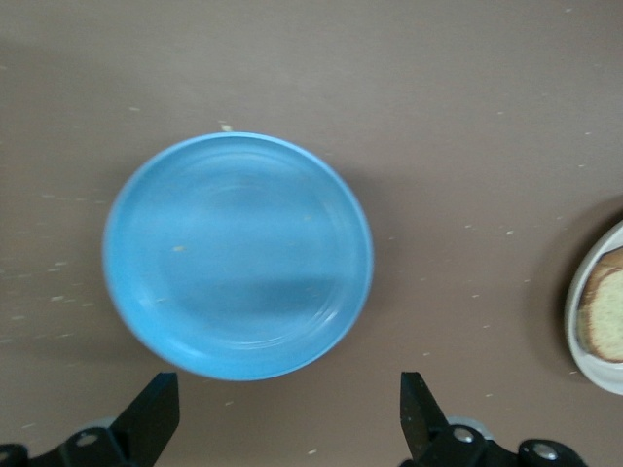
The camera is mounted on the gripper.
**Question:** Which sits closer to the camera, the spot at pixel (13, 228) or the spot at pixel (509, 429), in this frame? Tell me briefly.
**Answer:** The spot at pixel (13, 228) is closest.

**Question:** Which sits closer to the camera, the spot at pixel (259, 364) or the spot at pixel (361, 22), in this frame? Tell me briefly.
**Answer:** The spot at pixel (361, 22) is closest.

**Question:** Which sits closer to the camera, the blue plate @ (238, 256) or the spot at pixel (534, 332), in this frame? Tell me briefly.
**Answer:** The blue plate @ (238, 256) is closest.

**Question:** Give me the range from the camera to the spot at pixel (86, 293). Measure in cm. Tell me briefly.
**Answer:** It's about 30.5 centimeters away.

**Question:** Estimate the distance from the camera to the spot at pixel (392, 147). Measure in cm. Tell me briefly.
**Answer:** 29.8 centimeters.

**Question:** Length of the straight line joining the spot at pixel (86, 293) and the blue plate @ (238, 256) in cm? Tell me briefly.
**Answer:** 12.8 centimeters

